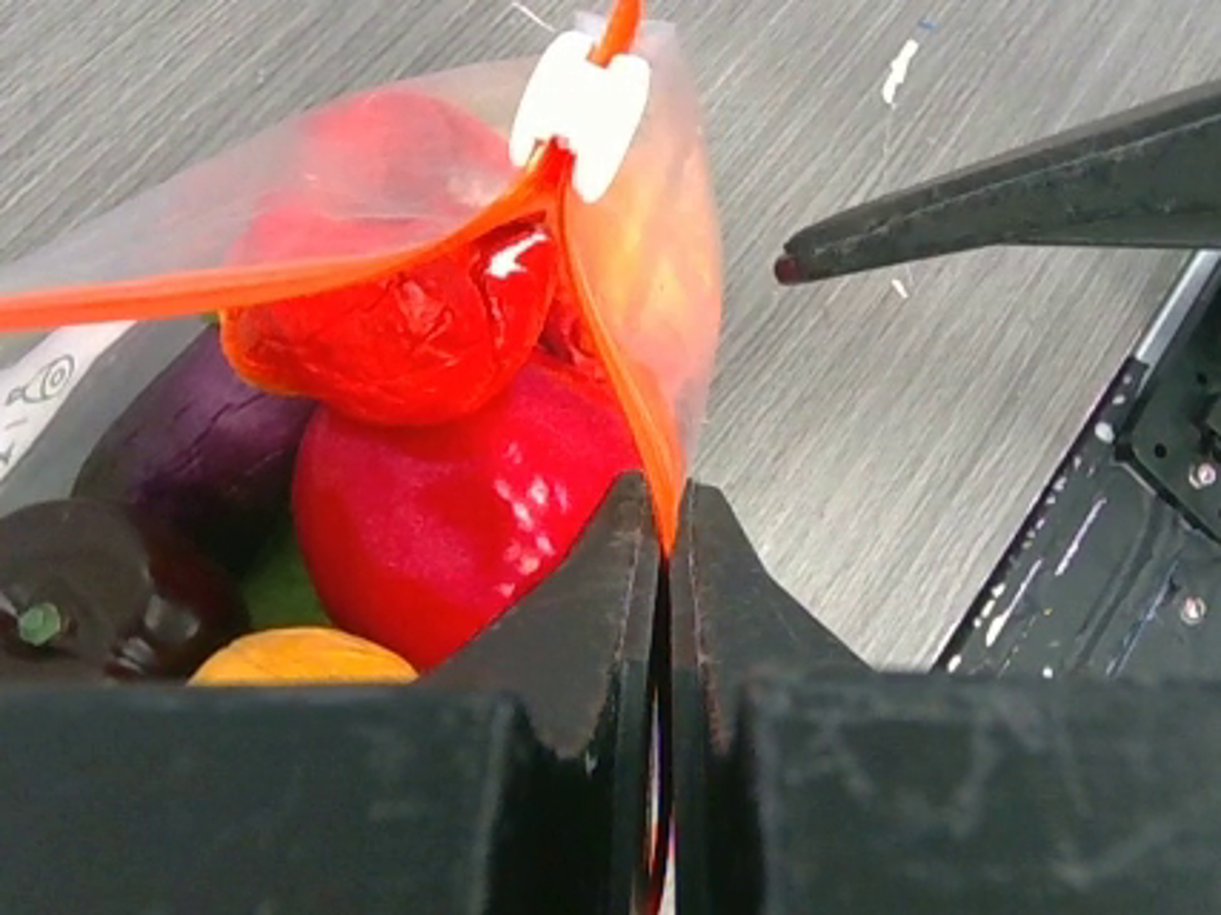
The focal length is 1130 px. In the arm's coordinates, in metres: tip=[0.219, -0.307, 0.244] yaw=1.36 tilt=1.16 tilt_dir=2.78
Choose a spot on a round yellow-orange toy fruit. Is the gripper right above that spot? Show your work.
Round yellow-orange toy fruit: at (315, 659)
Spot straight below the gripper: (431, 587)
Error right in the image: about -0.038 m
Error up in the image: about -0.022 m
Image right, in the arm's axes = (cos(yaw), sin(yaw)) = (cos(1.36), sin(1.36)) = (0.209, 0.978)
Image up, in the arm's axes = (-sin(yaw), cos(yaw)) = (-0.978, 0.209)
Move = error right * image right + error up * image up = -0.038 * (0.209, 0.978) + (-0.022) * (-0.978, 0.209) = (0.014, -0.042) m
Goal = tip + move = (0.219, -0.307) + (0.014, -0.042) = (0.233, -0.349) m
Length of the move = sqrt(0.014^2 + (-0.042)^2) = 0.044 m
Lined up (within 0.02 m)? 0.044 >= 0.02, so no
